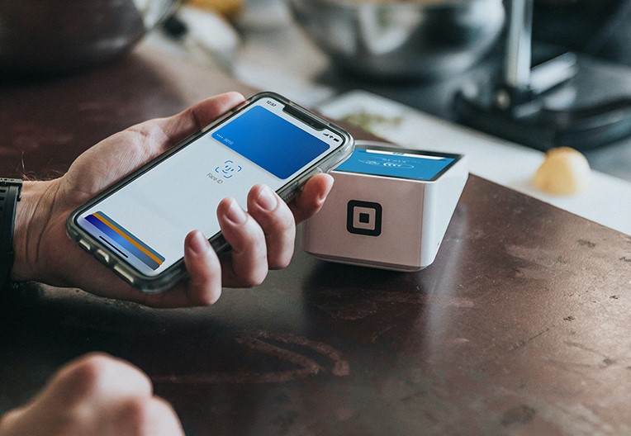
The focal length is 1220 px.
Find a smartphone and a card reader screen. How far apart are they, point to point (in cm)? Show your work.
Smartphone: at (200, 187), depth ≈ 71.3 cm
Card reader screen: at (396, 163), depth ≈ 73.0 cm
Difference in the image plane ≈ 11.7 cm
Depth difference = 73.0 − 71.3 = 1.7 cm
Distance = √(difference in the image plane² + depth difference²) = √(11.7² + 1.7²) = 11.8 cm
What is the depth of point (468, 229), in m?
0.771
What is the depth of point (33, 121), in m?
0.931
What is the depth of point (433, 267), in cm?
73.3
